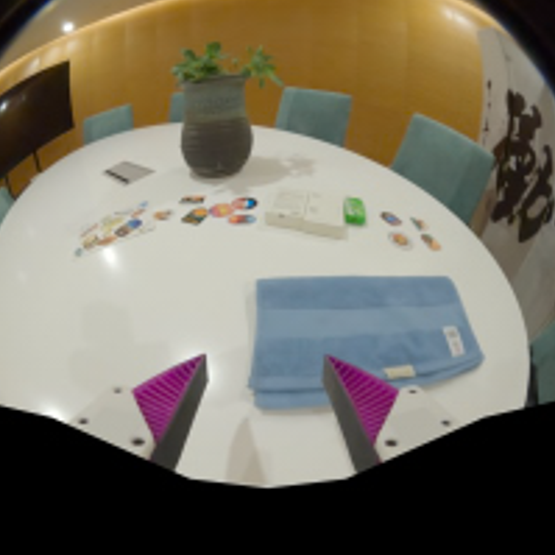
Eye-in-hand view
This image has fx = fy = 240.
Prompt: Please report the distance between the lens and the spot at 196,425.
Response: About 8.6 inches.

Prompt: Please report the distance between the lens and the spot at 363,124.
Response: About 81.9 inches.

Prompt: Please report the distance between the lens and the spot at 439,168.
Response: About 32.8 inches.

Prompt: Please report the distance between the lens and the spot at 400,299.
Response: About 12.8 inches.

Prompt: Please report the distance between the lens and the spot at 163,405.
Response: About 3.7 inches.

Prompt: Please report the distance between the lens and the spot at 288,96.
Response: About 49.1 inches.

